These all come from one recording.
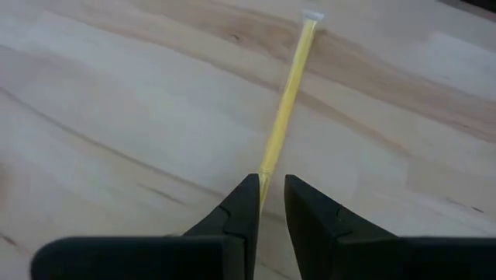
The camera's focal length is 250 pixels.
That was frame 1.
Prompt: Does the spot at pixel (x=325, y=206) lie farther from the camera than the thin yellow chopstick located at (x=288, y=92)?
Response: no

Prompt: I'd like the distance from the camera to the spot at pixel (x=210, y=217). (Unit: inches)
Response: The spot at pixel (x=210, y=217) is at a depth of 2.7 inches.

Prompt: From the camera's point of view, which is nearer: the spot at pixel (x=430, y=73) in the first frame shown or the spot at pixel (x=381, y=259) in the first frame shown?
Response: The spot at pixel (x=430, y=73) in the first frame shown and the spot at pixel (x=381, y=259) in the first frame shown differ in depth, and the closer of them is the spot at pixel (x=381, y=259) in the first frame shown.

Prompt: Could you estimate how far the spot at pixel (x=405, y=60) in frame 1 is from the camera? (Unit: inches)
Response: In camera coordinates, the spot at pixel (x=405, y=60) in frame 1 has a depth of 5.8 inches.

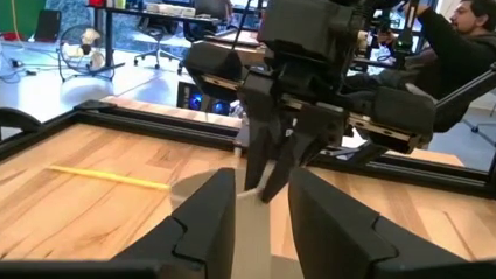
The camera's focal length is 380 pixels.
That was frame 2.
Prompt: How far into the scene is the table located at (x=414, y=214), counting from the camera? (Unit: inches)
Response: The depth of the table located at (x=414, y=214) is 21.2 inches.

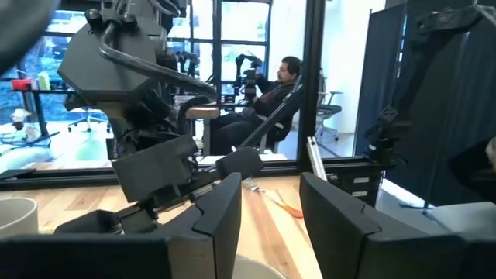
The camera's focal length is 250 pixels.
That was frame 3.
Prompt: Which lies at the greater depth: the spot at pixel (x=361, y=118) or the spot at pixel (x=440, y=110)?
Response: Comparing the spot at pixel (x=361, y=118) with the spot at pixel (x=440, y=110), the object at greater depth is the spot at pixel (x=361, y=118).

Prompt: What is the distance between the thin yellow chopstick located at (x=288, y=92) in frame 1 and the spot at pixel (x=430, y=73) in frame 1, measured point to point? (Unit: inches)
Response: The Euclidean distance from the thin yellow chopstick located at (x=288, y=92) in frame 1 to the spot at pixel (x=430, y=73) in frame 1 measures 3.5 inches.

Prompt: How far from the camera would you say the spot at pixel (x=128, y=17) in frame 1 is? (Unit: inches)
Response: From where the picture was taken, the spot at pixel (x=128, y=17) in frame 1 is about 5.8 inches away.

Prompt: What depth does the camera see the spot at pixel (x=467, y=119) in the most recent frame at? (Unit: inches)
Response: From the lens, the spot at pixel (x=467, y=119) in the most recent frame is about 72.3 inches away.

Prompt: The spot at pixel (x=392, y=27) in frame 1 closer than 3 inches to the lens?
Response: no

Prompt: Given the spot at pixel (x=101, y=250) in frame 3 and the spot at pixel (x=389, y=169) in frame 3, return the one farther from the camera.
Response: For the spot at pixel (x=101, y=250) in frame 3 versus the spot at pixel (x=389, y=169) in frame 3, the deeper object is the spot at pixel (x=389, y=169) in frame 3.

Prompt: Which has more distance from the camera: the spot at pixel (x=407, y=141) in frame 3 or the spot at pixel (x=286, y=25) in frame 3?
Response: For the spot at pixel (x=286, y=25) in frame 3 versus the spot at pixel (x=407, y=141) in frame 3, the deeper object is the spot at pixel (x=286, y=25) in frame 3.

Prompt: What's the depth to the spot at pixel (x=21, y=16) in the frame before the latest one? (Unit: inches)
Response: The camera is separated from the spot at pixel (x=21, y=16) in the frame before the latest one by 160.2 inches.

